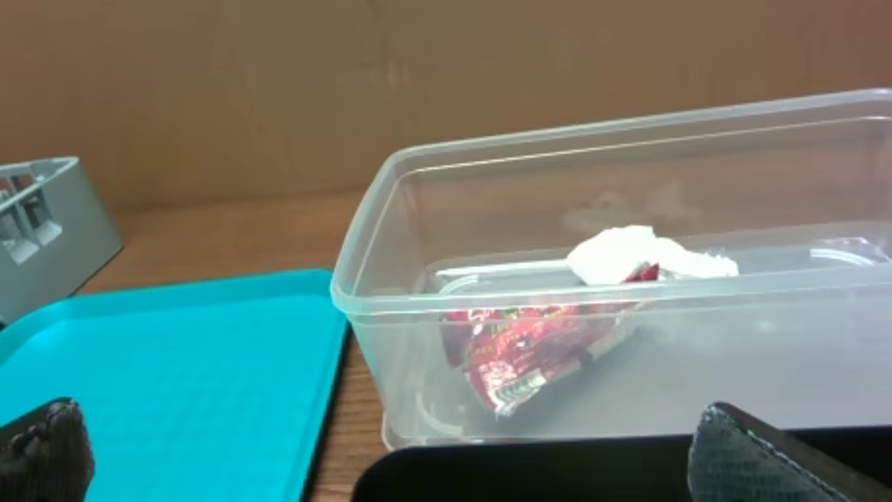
**Are my finger tips less than 9 in off from the teal tray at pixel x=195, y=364?
(A) Yes
(B) No**
B

